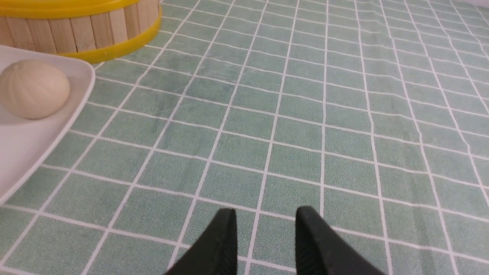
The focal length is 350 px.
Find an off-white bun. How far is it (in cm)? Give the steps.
Position in the image: (34, 83)
Endpoints: (35, 60), (35, 118)
Apparent span = 118 - 60 = 58 px
Real span ≈ 4.7 cm
Distance from the camera = focal length × real span / apparent span = 350 × 4.7 / 58 = 28.4 cm
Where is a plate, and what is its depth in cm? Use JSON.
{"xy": [31, 138], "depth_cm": 27.7}
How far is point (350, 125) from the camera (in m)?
0.353
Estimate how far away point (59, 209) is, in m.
0.242
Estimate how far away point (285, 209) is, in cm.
26.7
